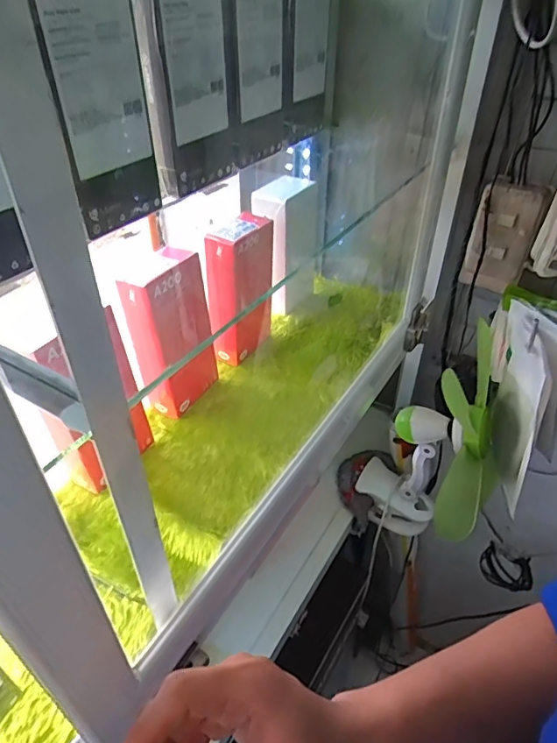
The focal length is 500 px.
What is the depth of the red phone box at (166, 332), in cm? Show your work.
Endpoints: (140, 258), (181, 416)
Real size ≈ 19.2 cm
Size in pixels = √((181 − 140)² + (416 − 258)²) = 163 px
Depth = focal length × real size / size in pixels = 500 × 19.2 / 163 = 58.9 cm
